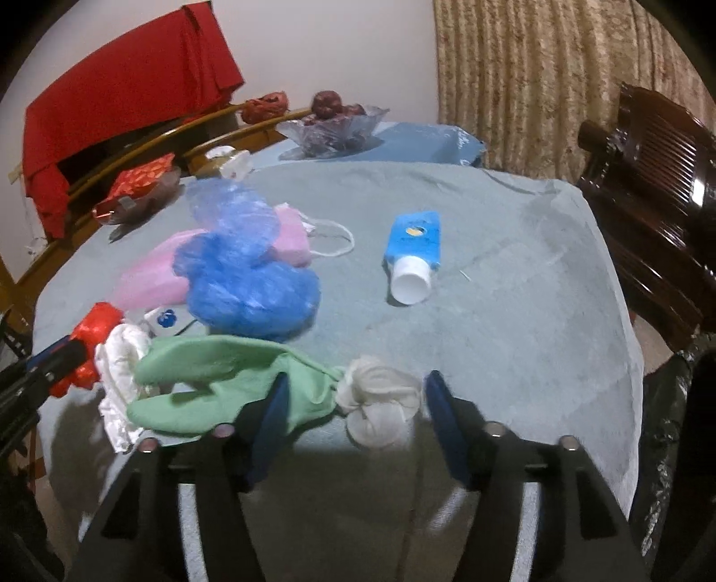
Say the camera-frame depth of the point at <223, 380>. 13.3cm
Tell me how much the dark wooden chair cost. The photo doesn't show what the chair cost, so I can't tell.
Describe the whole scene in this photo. A table with a pale grey-blue cover holds crumpled plastic bags, a green cloth-like item, a blue tube with a white cap and a clear bowl of dark red round items. Dark gripper jaws reach in from the bottom edge. Behind the table are a red cloth, a patterned curtain and a dark wooden chair.
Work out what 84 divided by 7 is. It is 12.
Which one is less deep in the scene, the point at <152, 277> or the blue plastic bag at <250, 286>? The blue plastic bag
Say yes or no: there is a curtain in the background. Yes, there is.
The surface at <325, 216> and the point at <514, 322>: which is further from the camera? The surface at <325, 216>
